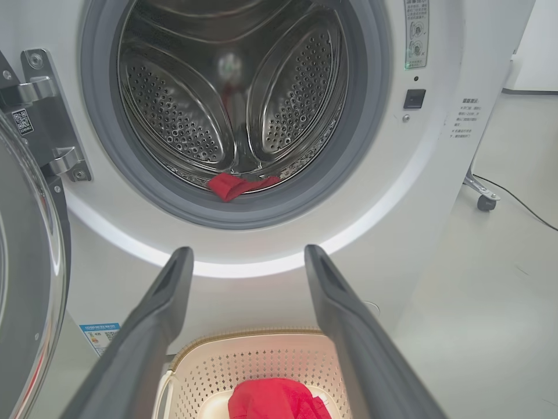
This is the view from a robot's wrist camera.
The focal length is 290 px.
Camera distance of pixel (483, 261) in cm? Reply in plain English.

80.1 centimetres, roughly.

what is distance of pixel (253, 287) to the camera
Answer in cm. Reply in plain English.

Roughly 42.0 centimetres.

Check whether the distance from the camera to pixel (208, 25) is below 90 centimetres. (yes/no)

yes

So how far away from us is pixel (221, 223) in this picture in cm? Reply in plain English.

Somewhere near 37.2 centimetres.

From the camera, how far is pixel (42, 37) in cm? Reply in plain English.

22.3 centimetres or so.

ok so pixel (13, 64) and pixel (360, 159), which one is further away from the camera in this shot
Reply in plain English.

Pixel (360, 159) is the farther one.

